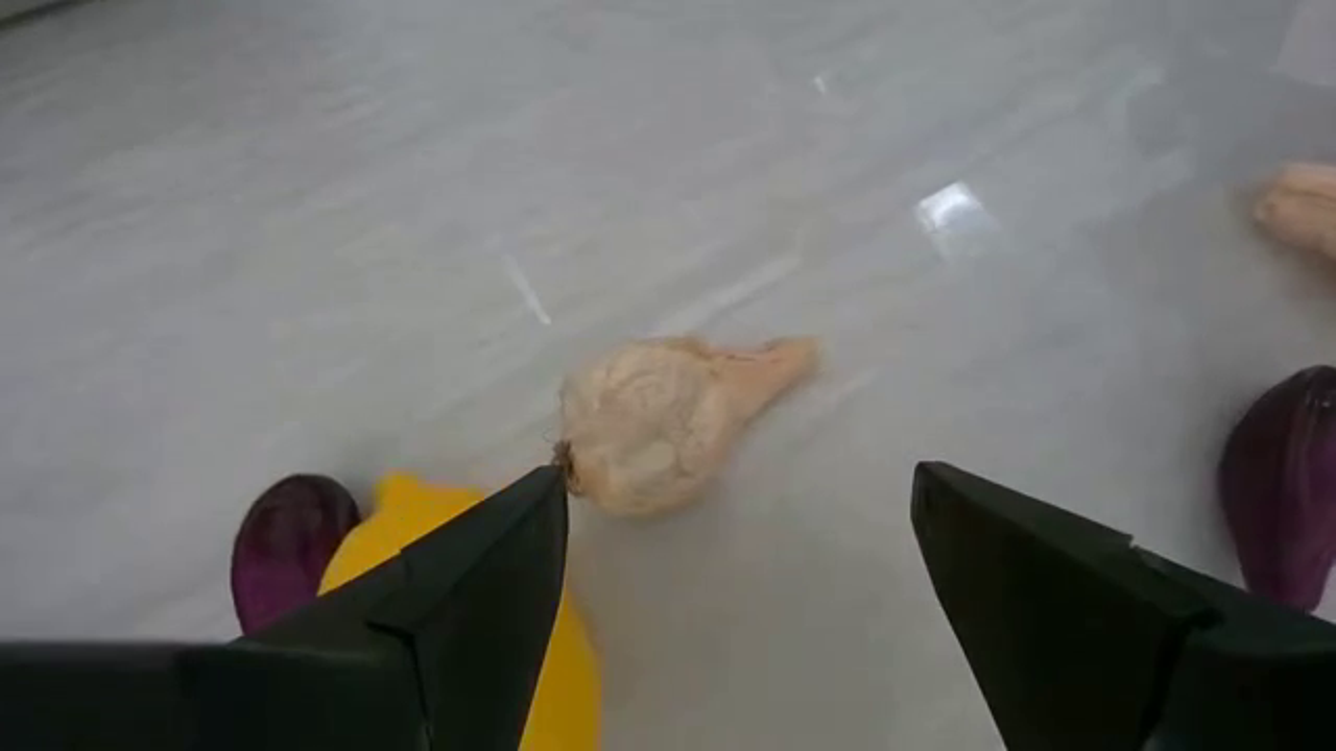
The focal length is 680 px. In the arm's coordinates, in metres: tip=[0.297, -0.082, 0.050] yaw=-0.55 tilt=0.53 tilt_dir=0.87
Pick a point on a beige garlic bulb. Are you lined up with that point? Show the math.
Beige garlic bulb: pixel (664, 420)
Spot straight below the gripper: (694, 501)
Offset right in the image ≈ -0.009 m
Offset up in the image ≈ 0.017 m
Image right, in the arm's axes = (cos(yaw), sin(yaw)) = (cos(-0.55), sin(-0.55)) = (0.853, -0.523)
Image up, in the arm's axes = (-sin(yaw), cos(yaw)) = (0.523, 0.853)
Move = offset right × image right + offset up × image up = -0.009 × (0.853, -0.523) + 0.017 × (0.523, 0.853) = (0.001, 0.019) m
Goal = tip + move = (0.297, -0.082) + (0.001, 0.019) = (0.298, -0.063) m
Distance to move = √(0.001² + 0.019²) = 0.019 m
Lined up (within 0.02 m)? 0.019 < 0.02, so yes
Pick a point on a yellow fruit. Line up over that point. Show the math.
Yellow fruit: pixel (560, 685)
Spot straight below the gripper: (694, 501)
Offset right in the image ≈ -0.031 m
Offset up in the image ≈ -0.036 m
Image right, in the arm's axes = (cos(yaw), sin(yaw)) = (cos(-0.55), sin(-0.55)) = (0.853, -0.523)
Image up, in the arm's axes = (-sin(yaw), cos(yaw)) = (0.523, 0.853)
Move = offset right × image right + offset up × image up = -0.031 × (0.853, -0.523) + (-0.036) × (0.523, 0.853) = (-0.045, -0.014) m
Goal = tip + move = (0.297, -0.082) + (-0.045, -0.014) = (0.252, -0.096) m
Distance to move = √((-0.045)² + (-0.014)²) = 0.047 m
Lined up already (within 0.02 m)? 0.047 ≥ 0.02, so no
